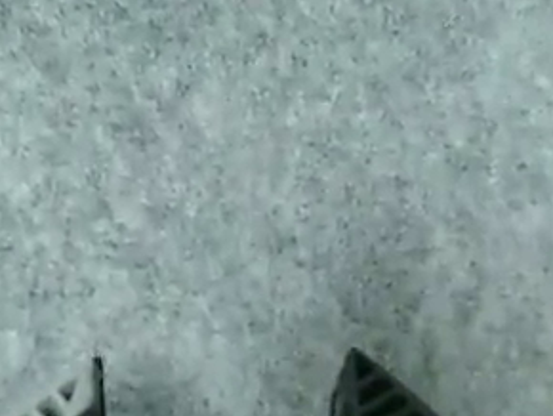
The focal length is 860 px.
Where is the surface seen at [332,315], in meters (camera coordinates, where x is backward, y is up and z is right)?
(-0.160, -0.020, 0.010)

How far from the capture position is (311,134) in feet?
0.537

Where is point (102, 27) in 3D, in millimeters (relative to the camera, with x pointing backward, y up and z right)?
(-153, 32, -31)

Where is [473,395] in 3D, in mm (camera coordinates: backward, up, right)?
(-167, -36, 38)

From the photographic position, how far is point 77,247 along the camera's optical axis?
146 mm

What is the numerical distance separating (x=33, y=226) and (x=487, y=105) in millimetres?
92

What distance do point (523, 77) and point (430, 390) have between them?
0.065 m

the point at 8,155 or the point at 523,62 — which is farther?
the point at 523,62

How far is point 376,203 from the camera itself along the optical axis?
166mm

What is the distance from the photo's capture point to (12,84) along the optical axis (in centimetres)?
14.6

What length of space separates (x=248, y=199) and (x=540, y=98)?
6.5 cm

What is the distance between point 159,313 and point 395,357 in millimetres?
46

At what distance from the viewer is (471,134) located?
175 millimetres

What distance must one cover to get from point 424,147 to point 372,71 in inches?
0.69

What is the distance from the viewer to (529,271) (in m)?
0.175

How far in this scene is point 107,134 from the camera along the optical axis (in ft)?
0.494

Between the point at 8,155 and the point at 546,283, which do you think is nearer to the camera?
the point at 8,155

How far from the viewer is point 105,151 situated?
0.492 feet

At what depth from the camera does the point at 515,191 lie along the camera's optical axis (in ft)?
0.579

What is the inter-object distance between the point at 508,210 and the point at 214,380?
0.224ft
